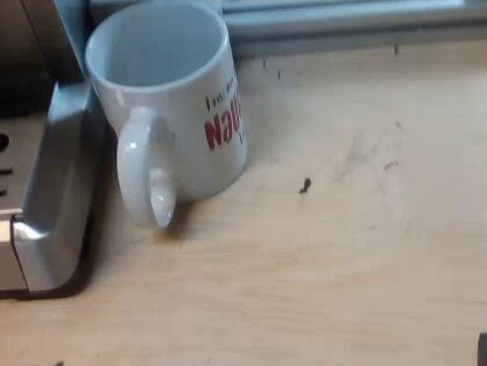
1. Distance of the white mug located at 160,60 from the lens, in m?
About 0.431 m.
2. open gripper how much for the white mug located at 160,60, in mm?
About 73 mm.
